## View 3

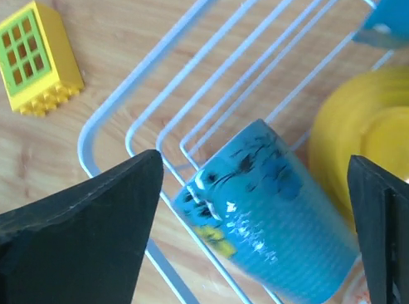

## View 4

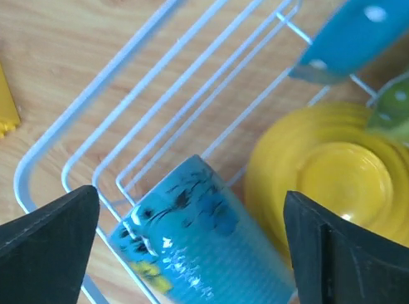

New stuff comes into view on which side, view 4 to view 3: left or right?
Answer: left
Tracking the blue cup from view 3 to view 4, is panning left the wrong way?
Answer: no
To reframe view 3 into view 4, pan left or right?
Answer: right
